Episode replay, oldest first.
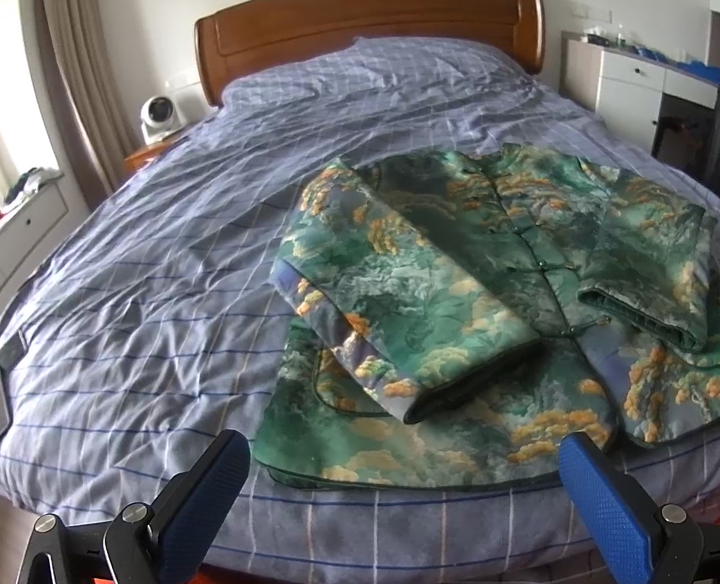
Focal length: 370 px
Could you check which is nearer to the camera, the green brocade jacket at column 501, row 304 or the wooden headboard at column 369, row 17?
Closer: the green brocade jacket
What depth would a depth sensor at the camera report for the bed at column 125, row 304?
It's 462 mm away.
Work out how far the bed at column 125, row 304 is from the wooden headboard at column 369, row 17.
They're about 1715 mm apart.
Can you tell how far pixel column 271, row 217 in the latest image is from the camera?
Estimated at 573 mm.
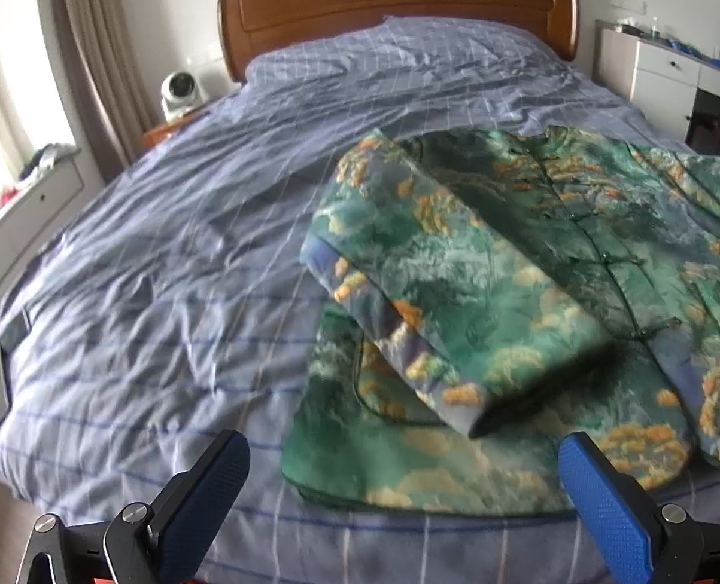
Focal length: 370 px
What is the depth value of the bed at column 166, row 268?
435 mm or so.
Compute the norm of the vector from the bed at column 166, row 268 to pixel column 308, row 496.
I'd say 358 mm.
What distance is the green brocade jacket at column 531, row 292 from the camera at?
Looks like 247 mm.
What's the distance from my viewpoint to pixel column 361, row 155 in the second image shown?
About 381 mm.
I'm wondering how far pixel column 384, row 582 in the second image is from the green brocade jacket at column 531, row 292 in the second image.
Around 222 mm, point to point.
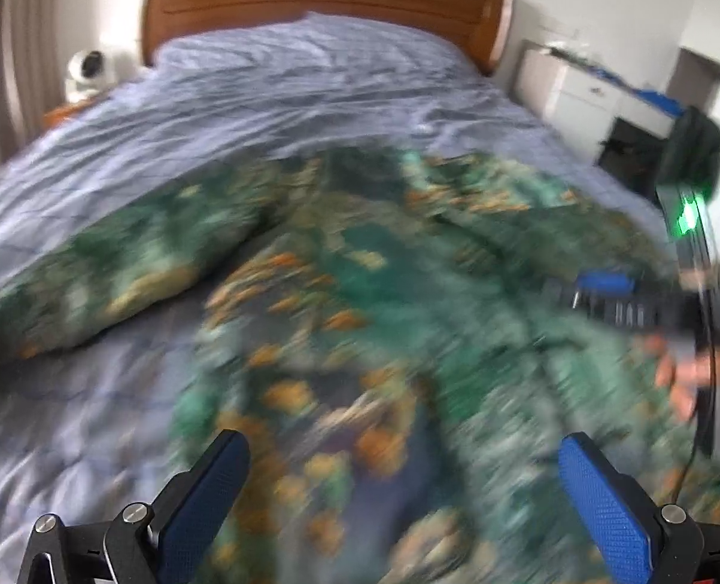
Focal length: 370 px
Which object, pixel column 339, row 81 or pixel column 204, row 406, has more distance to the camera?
Pixel column 339, row 81 is the more distant one.
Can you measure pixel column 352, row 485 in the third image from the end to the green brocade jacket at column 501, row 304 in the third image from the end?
187 mm or so.
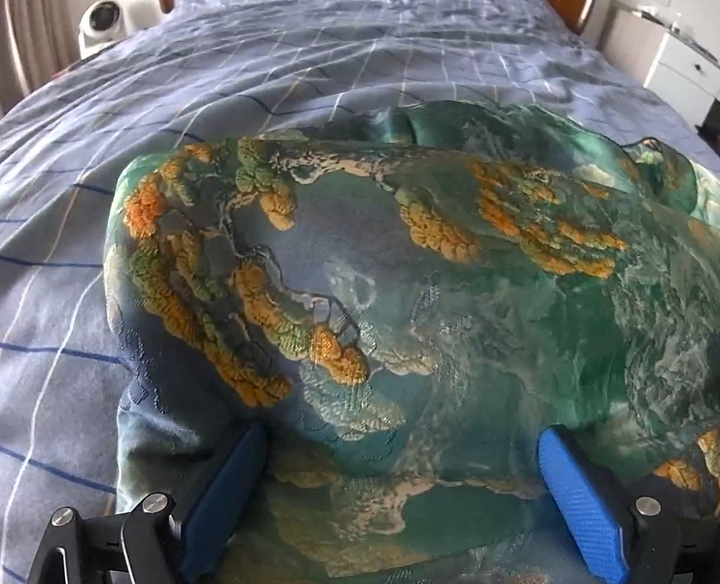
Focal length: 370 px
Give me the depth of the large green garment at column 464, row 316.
Around 100 mm.
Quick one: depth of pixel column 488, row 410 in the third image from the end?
194 mm, roughly.
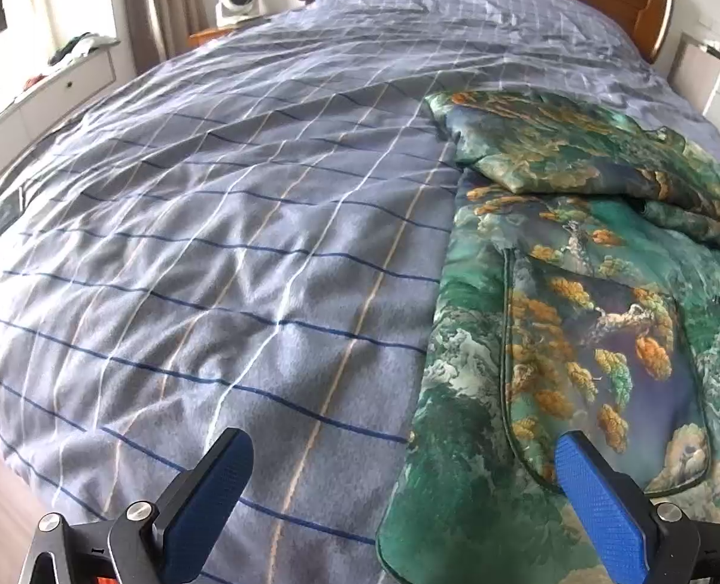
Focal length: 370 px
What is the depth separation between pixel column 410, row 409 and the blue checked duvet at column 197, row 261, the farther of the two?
66 mm, approximately.
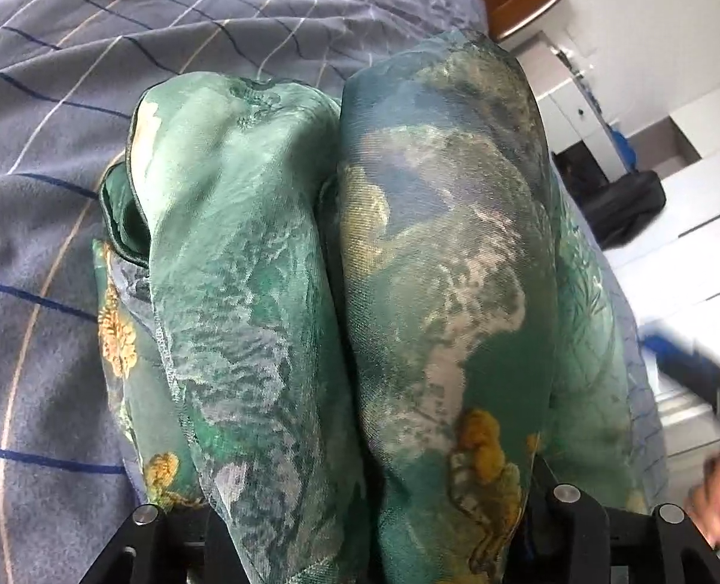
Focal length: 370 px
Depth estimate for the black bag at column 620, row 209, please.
It's 1681 mm away.
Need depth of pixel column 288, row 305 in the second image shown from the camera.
Close to 349 mm.
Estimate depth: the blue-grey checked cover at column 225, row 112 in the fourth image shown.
I'd say 224 mm.
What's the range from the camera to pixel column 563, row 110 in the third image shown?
Approximately 1421 mm.
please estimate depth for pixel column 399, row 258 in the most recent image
I'd estimate 61 mm.
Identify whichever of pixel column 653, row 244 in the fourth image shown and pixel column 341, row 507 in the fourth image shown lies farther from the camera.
Pixel column 653, row 244 in the fourth image shown.
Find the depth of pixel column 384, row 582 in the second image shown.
About 172 mm.
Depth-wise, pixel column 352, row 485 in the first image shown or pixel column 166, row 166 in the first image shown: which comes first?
Pixel column 352, row 485 in the first image shown is nearer.
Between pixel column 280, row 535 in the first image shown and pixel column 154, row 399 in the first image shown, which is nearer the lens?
pixel column 280, row 535 in the first image shown
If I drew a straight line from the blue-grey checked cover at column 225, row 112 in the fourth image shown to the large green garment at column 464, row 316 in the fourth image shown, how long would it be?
Around 220 mm, point to point.
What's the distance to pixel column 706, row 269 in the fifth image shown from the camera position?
Roughly 206 mm.
